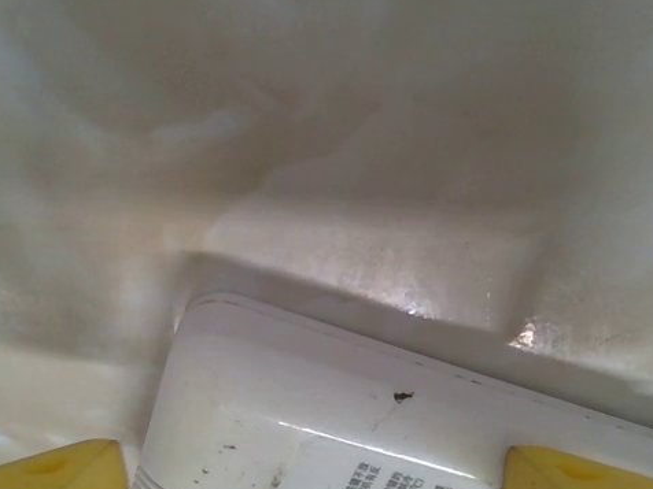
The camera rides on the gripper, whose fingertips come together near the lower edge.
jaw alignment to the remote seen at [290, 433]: left 0.2 inches and up 0.3 inches
